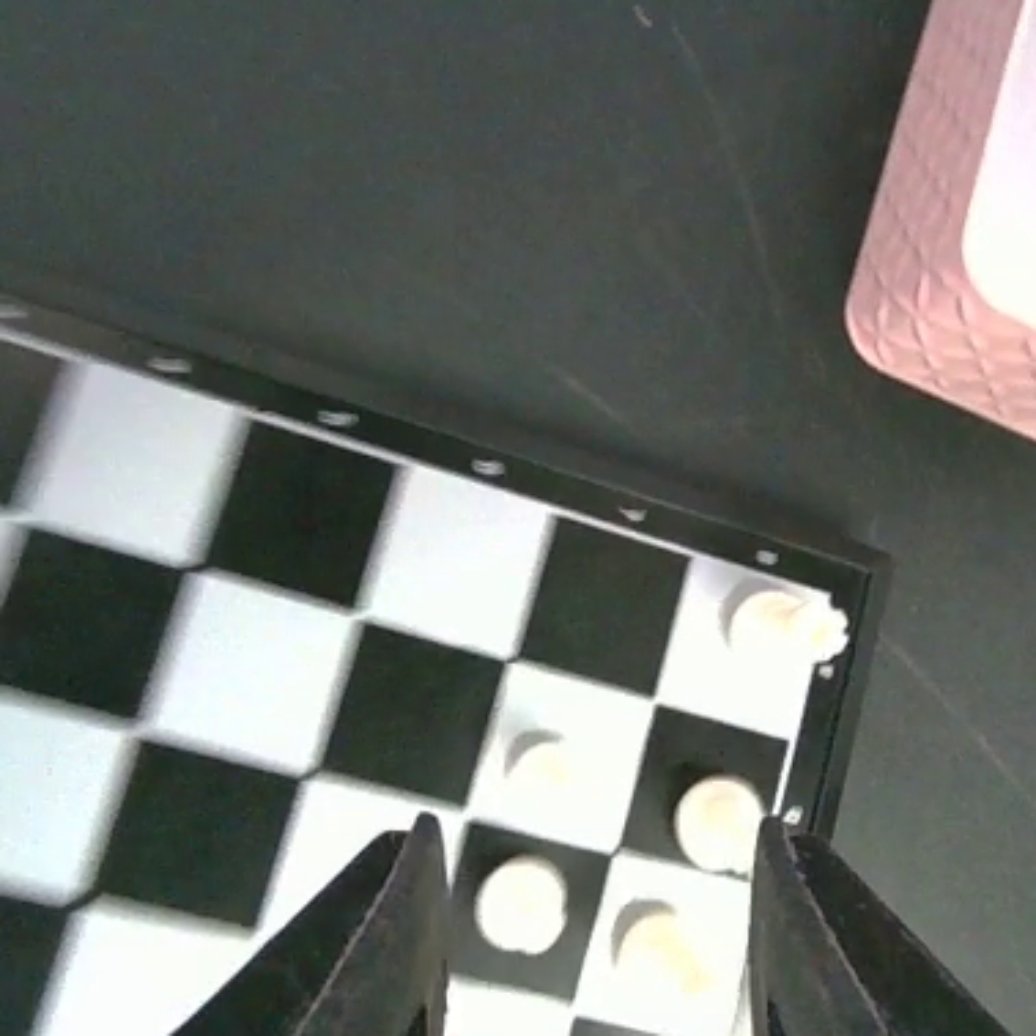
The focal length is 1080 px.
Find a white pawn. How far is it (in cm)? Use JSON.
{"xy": [716, 818], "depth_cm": 22.1}
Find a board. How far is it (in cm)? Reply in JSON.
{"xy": [108, 626], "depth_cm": 19.8}
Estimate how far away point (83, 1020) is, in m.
0.190
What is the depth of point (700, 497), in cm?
23.1
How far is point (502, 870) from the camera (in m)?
0.209
